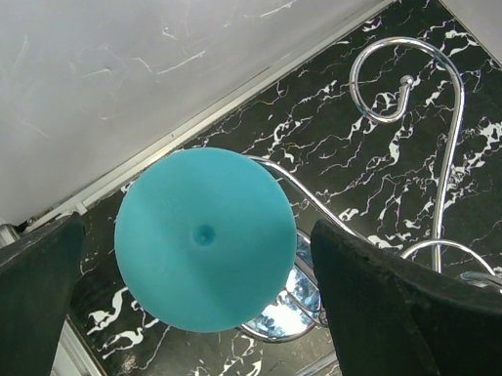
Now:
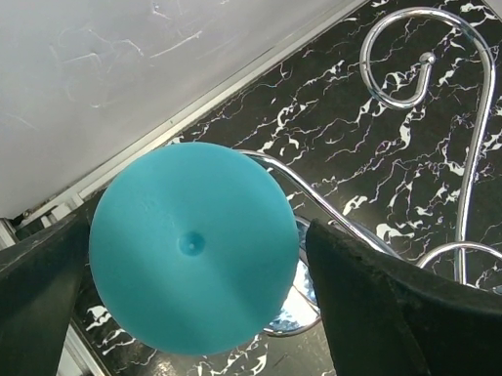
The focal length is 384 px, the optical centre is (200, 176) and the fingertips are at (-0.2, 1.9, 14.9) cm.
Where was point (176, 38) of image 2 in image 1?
[181, 57]
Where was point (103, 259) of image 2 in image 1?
[128, 248]
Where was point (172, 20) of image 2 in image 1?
[179, 40]
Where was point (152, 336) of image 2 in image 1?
[171, 315]
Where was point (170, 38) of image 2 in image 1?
[176, 57]
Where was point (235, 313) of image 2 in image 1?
[241, 295]
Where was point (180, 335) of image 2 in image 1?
[194, 315]
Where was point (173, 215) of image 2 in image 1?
[187, 210]
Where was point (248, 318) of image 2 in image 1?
[253, 301]
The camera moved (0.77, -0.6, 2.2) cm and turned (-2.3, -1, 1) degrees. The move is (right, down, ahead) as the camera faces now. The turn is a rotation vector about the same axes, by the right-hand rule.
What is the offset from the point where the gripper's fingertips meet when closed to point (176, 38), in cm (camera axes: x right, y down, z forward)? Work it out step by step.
Same point in image 1: (181, 57)
Lens distortion: small
Without the rotation = (181, 57) rotated by (2.3, 1, -1) degrees = (185, 40)
Shift in x = 185 − 176 = 9 px, too small to triangulate
Depth by eye ≈ 34.5 cm
Right of the camera = (x − centre x) × depth / focal length = (176 − 200) × 34.5 / 384 = -2.2 cm
Down from the camera = (y − centre y) × depth / focal length = (38 − 176) × 34.5 / 384 = -12.4 cm
Offset = (right, down, depth) − fingertips = (-2.2, -12.4, 34.5) − (-0.2, 1.9, 14.9) = (-2.0, -14.3, 19.6) cm
Would the fingertips close on that exact spot? no
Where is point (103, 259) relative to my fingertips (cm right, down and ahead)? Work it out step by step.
Same point in image 1: (128, 248)
Lens distortion: small
Without the rotation = (128, 248) rotated by (2.3, 1, -1) degrees = (136, 233)
Shift in x = 136 − 103 = 33 px
Pixels from centre = 136 − 200 = -64 px
Depth = (focal length × move right − pixels from centre × move ahead) / shift = (384 × 0.77 − (-64) × 2.2) / 33 = (295.68 − (-140.8)) / 33 = 436.48 / 33 = 13.2 cm
Right of the camera = (x − centre x) × depth / focal length = (103 − 200) × 13.2 / 384 = -3.3 cm
Down from the camera = (y − centre y) × depth / focal length = (259 − 176) × 13.2 / 384 = 2.9 cm
Offset = (right, down, depth) − fingertips = (-3.3, 2.9, 13.2) − (-0.2, 1.9, 14.9) = (-3.1, 1.0, -1.7) cm
Would the fingertips close on that exact spot? maybe
